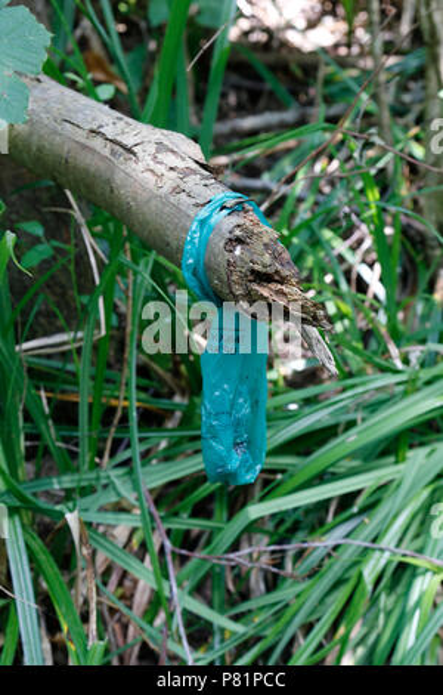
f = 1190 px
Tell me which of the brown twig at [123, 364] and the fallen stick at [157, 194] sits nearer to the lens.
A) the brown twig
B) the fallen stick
B
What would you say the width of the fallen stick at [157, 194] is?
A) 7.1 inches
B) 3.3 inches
B
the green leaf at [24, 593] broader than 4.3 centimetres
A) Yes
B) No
B
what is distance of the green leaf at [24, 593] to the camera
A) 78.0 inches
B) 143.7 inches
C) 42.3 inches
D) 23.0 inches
C
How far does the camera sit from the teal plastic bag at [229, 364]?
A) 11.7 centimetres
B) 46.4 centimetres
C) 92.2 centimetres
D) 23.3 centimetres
C
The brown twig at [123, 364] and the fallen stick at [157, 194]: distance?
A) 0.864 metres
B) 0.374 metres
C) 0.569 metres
B
